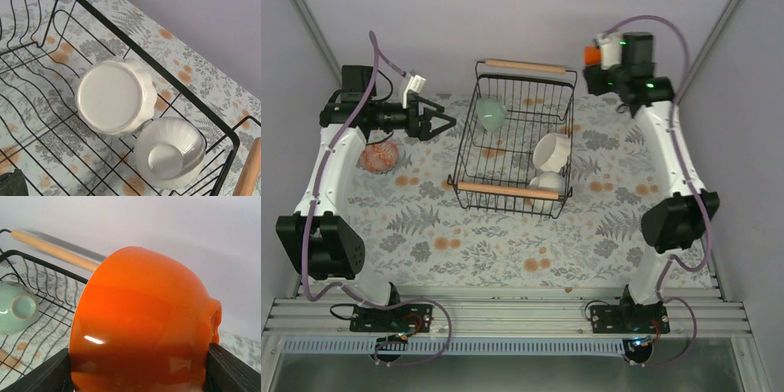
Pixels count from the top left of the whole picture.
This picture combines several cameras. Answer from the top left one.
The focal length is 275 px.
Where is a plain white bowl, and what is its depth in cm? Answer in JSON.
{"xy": [114, 95], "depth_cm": 43.9}
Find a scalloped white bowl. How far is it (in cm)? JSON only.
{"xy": [170, 151], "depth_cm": 40.1}
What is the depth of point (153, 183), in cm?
42.4
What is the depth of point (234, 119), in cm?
70.9
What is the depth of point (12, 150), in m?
0.411
